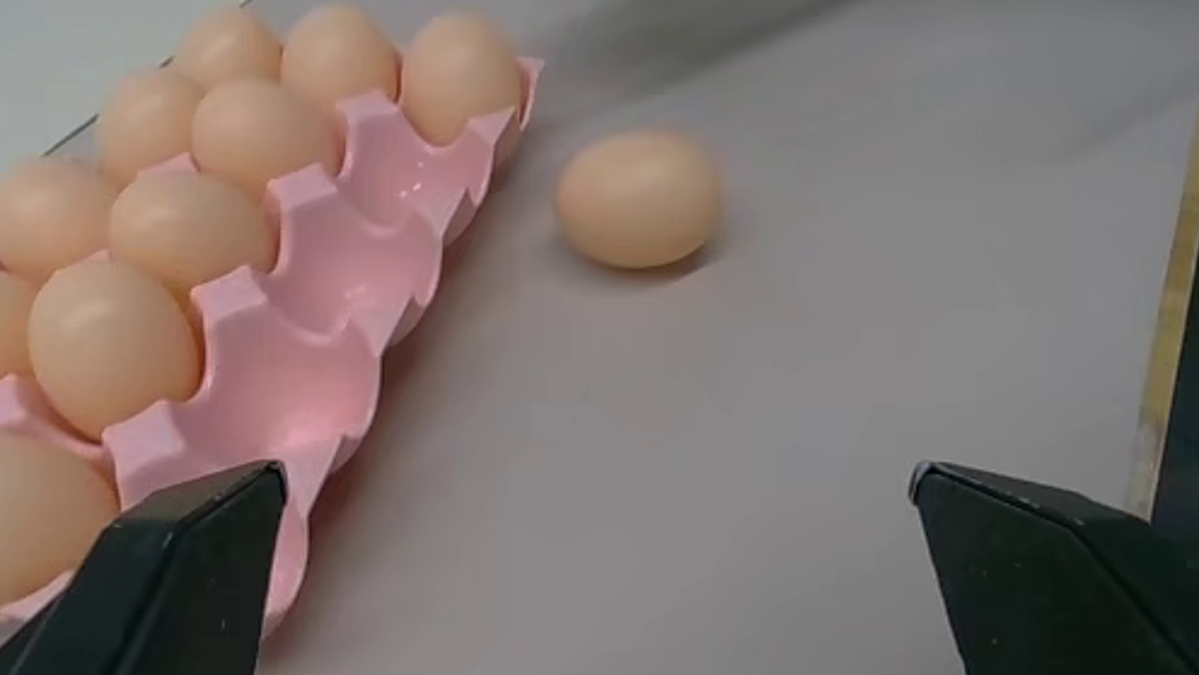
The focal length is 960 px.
Input: Would a ruler show the egg at pixel x=641, y=199 as wider than 0.096 m?
Output: No.
Input: How far from the camera would you say the egg at pixel x=641, y=199 is in m?
Output: 0.252 m.
